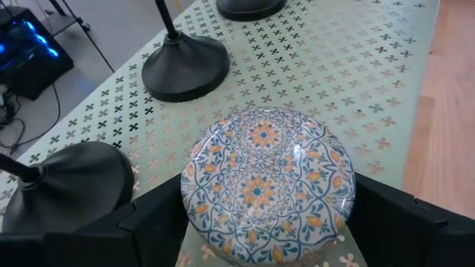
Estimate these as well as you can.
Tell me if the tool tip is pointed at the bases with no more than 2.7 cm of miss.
No.
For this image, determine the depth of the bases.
Approximately 16.3 cm.
